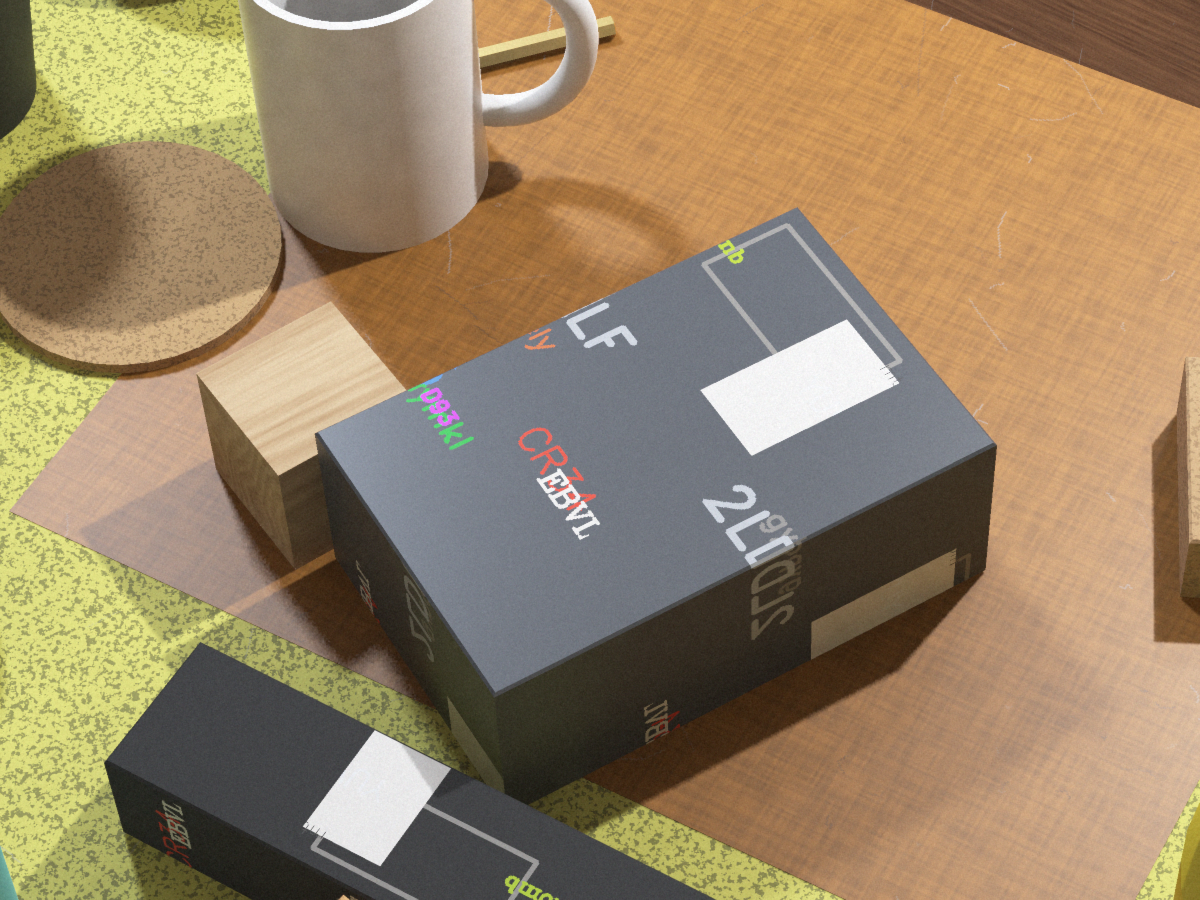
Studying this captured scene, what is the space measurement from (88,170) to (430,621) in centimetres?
24.2

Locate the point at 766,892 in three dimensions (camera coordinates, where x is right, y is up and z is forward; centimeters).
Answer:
(4.5, -11.8, 91.3)

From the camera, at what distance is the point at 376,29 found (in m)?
0.98

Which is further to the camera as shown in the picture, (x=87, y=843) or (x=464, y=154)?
(x=464, y=154)

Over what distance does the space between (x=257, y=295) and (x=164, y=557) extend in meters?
0.10

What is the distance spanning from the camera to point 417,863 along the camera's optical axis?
0.88 m

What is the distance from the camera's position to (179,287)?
3.426 ft

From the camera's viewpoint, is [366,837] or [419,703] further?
[419,703]

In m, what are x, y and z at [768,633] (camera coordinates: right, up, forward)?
(0.046, -0.050, 0.934)

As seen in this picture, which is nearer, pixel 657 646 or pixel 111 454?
pixel 657 646

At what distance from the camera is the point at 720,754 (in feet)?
3.08

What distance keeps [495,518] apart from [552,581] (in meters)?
0.03

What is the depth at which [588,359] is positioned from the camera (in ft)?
3.11

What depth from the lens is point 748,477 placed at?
922 millimetres

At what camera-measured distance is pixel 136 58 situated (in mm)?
1110

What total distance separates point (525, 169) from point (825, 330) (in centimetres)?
15.9

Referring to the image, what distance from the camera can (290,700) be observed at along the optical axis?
91.2cm
